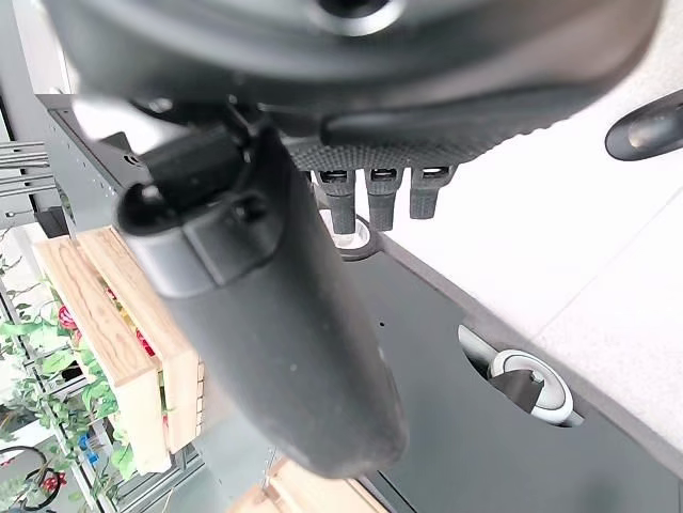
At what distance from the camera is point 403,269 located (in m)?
0.71

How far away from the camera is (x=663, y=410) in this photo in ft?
1.60

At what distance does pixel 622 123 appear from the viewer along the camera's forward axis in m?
0.42

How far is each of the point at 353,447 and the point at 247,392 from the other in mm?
32

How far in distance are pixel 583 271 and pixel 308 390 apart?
58.9 cm

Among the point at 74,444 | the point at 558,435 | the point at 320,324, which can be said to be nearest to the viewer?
the point at 320,324

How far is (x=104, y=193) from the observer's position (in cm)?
68.1

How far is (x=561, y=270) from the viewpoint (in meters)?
0.53

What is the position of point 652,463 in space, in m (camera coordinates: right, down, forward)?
(0.511, 0.320, 0.506)

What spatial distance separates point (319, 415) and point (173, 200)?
54 millimetres

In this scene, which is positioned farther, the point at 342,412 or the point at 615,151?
the point at 615,151

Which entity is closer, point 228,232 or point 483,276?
point 228,232

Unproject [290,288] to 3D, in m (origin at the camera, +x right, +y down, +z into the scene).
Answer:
(-0.009, 0.004, 0.061)

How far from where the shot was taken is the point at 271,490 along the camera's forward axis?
1.223ft

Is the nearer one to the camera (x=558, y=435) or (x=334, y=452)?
(x=334, y=452)

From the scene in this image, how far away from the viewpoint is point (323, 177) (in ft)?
0.43

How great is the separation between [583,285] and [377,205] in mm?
505

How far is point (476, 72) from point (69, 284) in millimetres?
751

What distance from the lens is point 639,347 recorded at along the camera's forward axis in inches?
19.20

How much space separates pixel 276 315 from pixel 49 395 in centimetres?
148.3

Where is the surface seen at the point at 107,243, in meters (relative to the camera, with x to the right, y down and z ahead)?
(-0.490, -0.049, 0.681)

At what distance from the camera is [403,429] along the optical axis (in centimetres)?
9.5

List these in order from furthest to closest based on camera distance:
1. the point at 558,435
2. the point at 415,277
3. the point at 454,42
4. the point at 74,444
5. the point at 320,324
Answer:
the point at 74,444 > the point at 415,277 > the point at 558,435 > the point at 320,324 > the point at 454,42
